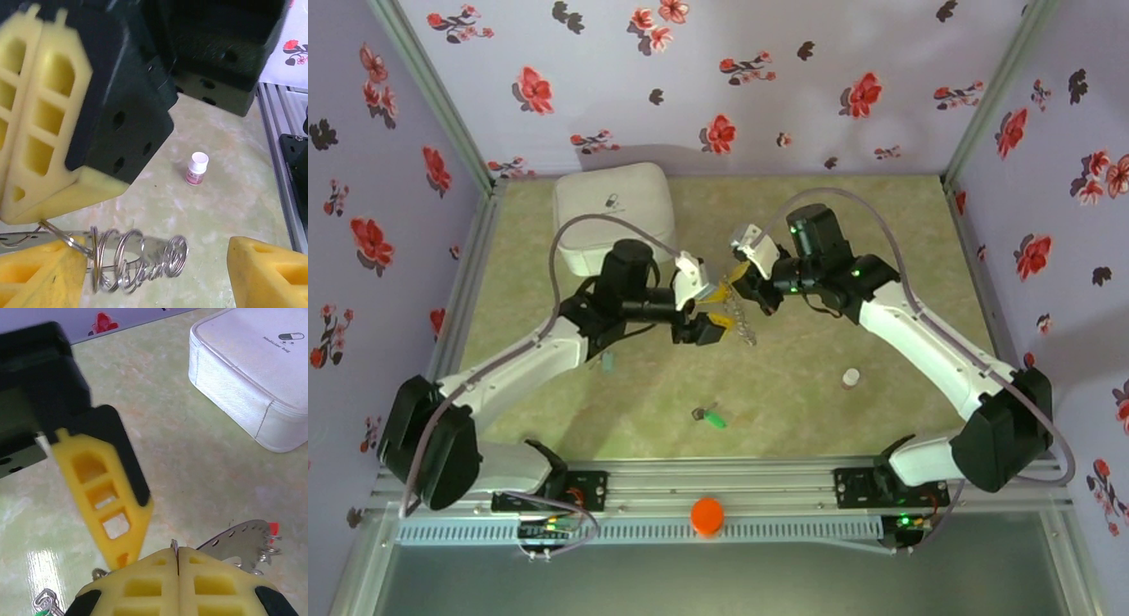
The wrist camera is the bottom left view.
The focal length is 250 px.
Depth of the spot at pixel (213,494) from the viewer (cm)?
35.6 centimeters
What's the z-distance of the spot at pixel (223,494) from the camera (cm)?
35.4 centimeters
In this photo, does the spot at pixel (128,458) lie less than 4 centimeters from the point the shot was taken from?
nope
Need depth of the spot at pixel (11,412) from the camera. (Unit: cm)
9.6 centimeters
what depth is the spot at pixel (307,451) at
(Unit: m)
0.375 meters
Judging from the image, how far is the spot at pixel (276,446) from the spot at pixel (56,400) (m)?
0.358 meters
